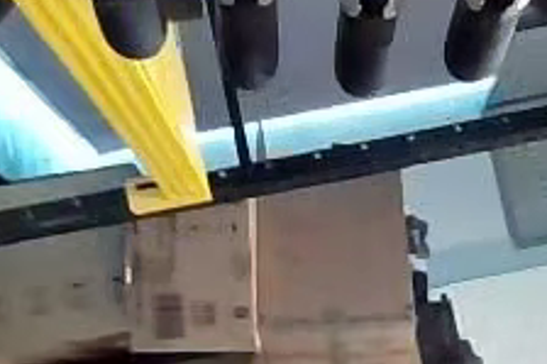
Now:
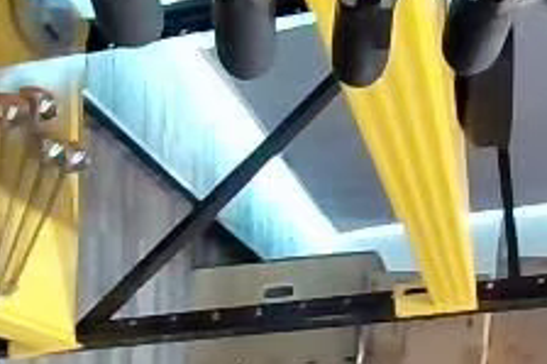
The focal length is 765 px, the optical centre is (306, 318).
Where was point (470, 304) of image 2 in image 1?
[204, 195]
